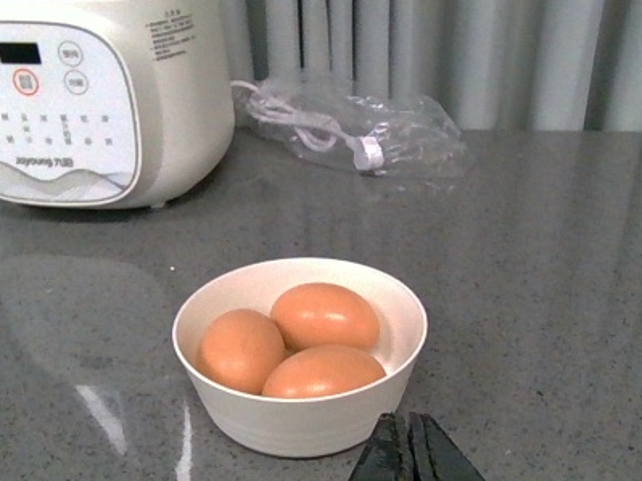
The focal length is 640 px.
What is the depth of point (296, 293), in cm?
33.6
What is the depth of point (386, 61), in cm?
69.3
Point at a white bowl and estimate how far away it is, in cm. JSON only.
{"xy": [274, 425], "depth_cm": 26.5}
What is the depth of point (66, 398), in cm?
32.7
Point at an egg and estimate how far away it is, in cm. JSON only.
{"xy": [330, 369], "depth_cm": 27.7}
